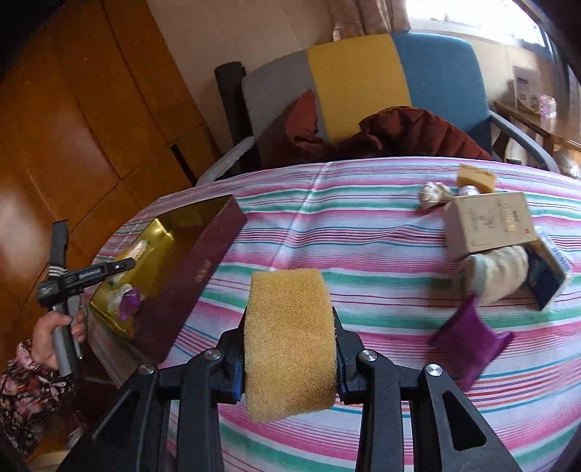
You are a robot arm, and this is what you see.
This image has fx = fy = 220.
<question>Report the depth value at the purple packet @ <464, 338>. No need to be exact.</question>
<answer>12 cm</answer>
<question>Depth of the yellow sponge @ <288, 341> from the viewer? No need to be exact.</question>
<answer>8 cm</answer>
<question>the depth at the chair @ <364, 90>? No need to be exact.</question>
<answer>68 cm</answer>
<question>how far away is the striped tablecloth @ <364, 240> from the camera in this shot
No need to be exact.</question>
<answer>26 cm</answer>
